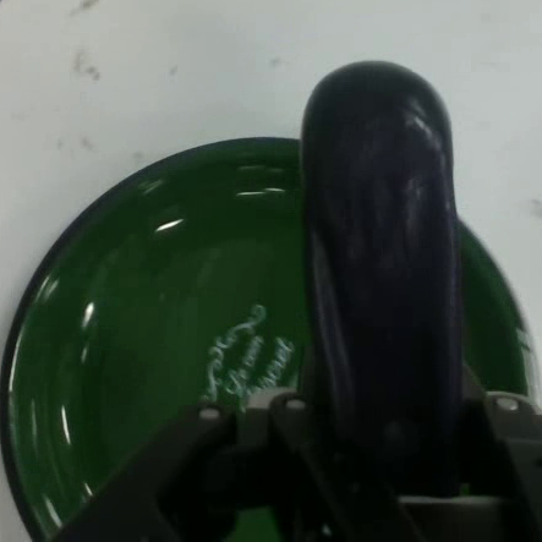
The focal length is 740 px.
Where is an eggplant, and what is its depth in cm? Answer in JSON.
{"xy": [381, 261], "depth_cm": 14.5}
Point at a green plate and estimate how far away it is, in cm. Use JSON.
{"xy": [146, 360], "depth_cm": 33.5}
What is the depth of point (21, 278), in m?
0.346
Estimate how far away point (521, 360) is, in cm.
32.1
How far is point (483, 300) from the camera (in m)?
0.329
